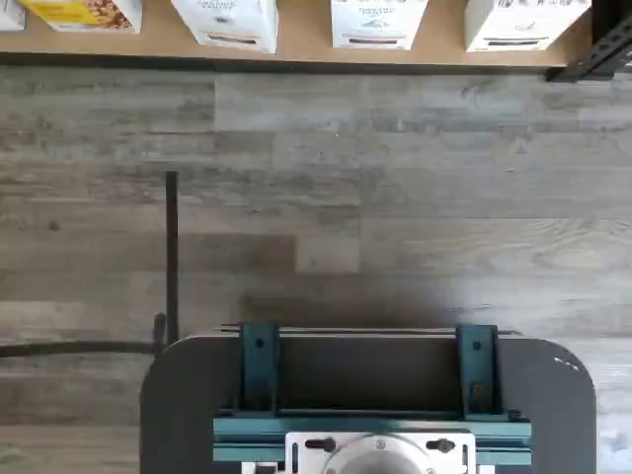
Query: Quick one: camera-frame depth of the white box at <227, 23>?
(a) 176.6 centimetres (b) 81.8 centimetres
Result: (b)
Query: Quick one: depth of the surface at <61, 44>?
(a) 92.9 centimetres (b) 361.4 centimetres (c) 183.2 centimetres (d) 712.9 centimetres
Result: (a)
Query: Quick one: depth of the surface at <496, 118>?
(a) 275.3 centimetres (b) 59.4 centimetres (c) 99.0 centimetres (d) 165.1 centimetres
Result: (c)
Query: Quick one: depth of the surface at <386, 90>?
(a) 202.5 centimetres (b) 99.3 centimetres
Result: (b)
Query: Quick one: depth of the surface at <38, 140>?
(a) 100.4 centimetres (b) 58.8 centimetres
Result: (a)
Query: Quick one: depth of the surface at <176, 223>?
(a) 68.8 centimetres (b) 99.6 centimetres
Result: (b)
